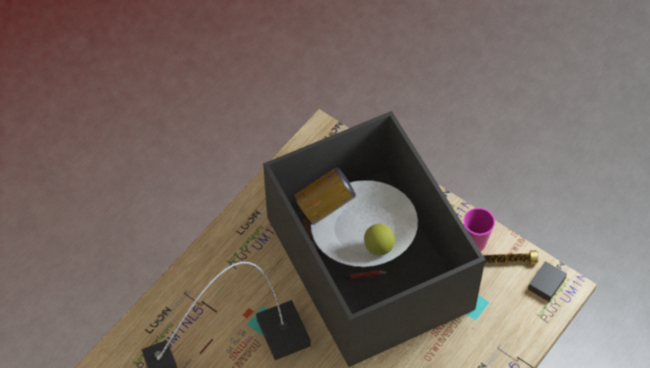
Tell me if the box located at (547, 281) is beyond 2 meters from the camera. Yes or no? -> yes
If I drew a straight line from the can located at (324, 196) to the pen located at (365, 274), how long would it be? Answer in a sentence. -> The real-world distance between the can located at (324, 196) and the pen located at (365, 274) is approximately 0.24 meters.
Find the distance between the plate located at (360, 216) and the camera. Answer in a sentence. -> Seen from the camera, the plate located at (360, 216) lies at a depth of 2.85 meters.
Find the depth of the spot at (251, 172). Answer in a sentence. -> Relative to the camera, the spot at (251, 172) sits at a depth of 3.79 meters.
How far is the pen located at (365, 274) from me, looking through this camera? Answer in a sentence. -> Relative to the camera, the pen located at (365, 274) sits at a depth of 2.91 meters.
